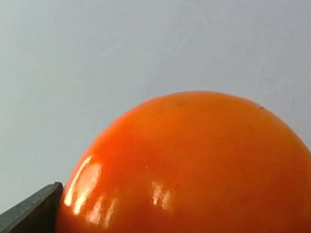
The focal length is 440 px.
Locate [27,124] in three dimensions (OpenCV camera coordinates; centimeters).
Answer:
(-21.1, 1.4, 75.4)

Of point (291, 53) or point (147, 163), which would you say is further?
point (291, 53)

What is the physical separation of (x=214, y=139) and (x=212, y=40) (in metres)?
0.63

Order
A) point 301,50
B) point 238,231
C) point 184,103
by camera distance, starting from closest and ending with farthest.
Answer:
point 238,231, point 184,103, point 301,50

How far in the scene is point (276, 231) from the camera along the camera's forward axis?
0.330ft

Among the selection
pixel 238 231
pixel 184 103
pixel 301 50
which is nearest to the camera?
pixel 238 231

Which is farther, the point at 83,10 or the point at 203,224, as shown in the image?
the point at 83,10

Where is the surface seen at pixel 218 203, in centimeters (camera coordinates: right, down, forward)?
(1.5, 2.0, 10.0)

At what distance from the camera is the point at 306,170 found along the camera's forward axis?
11.1 cm

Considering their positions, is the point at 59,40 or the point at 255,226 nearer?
the point at 255,226

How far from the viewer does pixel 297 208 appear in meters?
0.10

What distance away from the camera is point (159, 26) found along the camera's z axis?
729mm

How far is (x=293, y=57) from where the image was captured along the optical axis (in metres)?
0.71

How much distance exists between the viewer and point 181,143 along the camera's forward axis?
0.355 feet

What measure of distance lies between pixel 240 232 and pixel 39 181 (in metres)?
0.69

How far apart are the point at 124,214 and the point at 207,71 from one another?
2.080 ft

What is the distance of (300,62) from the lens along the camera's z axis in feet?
2.32

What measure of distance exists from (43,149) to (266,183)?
26.94 inches

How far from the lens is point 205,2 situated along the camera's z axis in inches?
28.36

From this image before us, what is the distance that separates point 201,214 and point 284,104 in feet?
2.11

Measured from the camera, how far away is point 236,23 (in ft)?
2.35

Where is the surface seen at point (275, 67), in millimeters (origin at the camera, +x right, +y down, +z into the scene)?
(197, -79, 711)

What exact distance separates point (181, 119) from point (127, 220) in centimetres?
2.9
